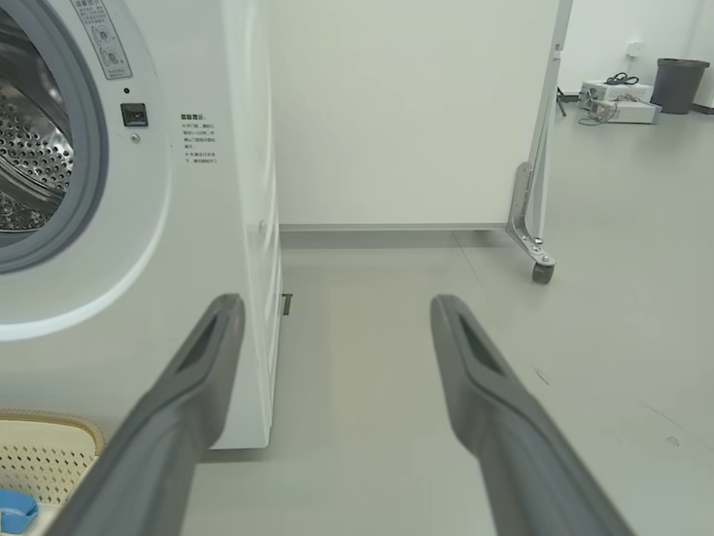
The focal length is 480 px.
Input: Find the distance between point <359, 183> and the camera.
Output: 46.3 in
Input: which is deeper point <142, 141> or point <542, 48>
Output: Point <542, 48>
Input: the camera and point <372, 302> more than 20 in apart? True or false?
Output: True
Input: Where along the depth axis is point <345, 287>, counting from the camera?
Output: 44.1 in
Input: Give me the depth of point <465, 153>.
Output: 46.0 in
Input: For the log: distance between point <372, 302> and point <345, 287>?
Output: 3.4 in
